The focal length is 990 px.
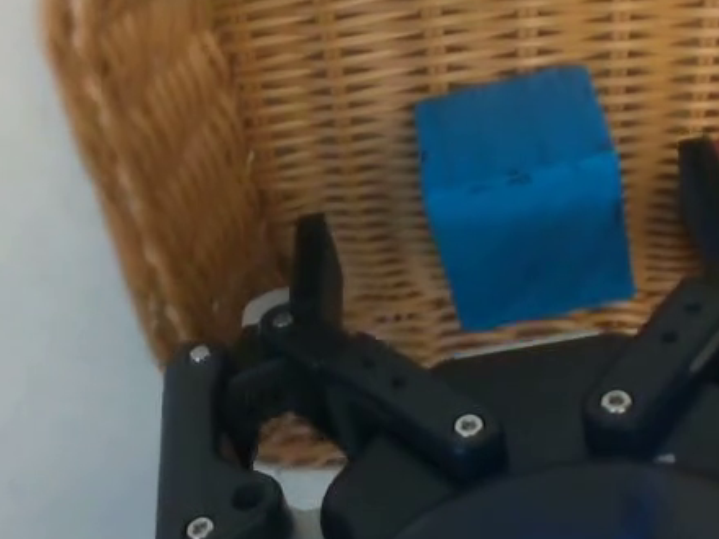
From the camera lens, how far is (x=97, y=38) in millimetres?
235

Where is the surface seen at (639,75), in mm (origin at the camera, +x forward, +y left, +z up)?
(292, -81, 56)

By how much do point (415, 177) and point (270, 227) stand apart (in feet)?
0.167

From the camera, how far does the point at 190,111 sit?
281 millimetres

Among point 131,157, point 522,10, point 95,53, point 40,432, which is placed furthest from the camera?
point 40,432

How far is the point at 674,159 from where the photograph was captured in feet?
1.004

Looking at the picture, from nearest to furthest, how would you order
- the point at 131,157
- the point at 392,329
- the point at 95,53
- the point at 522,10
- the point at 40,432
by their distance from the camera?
the point at 95,53
the point at 131,157
the point at 522,10
the point at 392,329
the point at 40,432

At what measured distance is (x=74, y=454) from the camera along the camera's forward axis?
0.421m

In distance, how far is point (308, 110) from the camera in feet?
0.983

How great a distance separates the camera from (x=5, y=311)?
0.374 metres

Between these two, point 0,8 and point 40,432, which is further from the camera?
point 40,432

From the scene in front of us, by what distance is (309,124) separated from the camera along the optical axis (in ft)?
0.992

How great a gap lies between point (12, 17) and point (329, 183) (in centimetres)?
10.6

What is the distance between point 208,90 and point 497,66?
0.272ft

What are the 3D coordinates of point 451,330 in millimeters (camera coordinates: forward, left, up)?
(345, -32, -21)

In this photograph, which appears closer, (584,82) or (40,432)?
(584,82)

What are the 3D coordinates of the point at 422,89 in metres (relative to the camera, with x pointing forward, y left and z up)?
(0.296, -0.018, 0.053)

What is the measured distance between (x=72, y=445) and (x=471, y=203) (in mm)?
238

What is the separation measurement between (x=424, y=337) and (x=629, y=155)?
3.62 inches

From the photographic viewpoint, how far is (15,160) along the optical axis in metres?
0.335

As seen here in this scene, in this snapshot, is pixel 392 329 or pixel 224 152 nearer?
pixel 224 152

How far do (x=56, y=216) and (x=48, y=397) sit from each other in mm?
91

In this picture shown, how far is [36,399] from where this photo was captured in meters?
0.402
